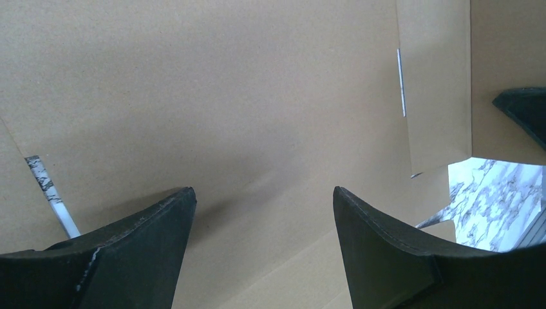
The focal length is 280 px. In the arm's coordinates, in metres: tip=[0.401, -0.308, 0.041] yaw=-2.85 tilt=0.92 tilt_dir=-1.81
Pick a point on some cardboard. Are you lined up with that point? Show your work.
Cardboard: at (228, 98)
Where the gripper would land if lowered straight down: (240, 184)
Offset right in the image: about -0.008 m
Offset up in the image: about 0.051 m
Image right, in the arm's axes = (cos(yaw), sin(yaw)) = (cos(-2.85), sin(-2.85)) = (-0.958, -0.287)
Image up, in the arm's axes = (-sin(yaw), cos(yaw)) = (0.287, -0.958)
Move = offset right * image right + offset up * image up = -0.008 * (-0.958, -0.287) + 0.051 * (0.287, -0.958) = (0.022, -0.047) m
Target = tip + move = (0.401, -0.308) + (0.022, -0.047) = (0.423, -0.355) m
Distance to move = sqrt(0.022^2 + (-0.047)^2) = 0.052 m
Lined up (within 0.02 m)? 0.052 >= 0.02, so no
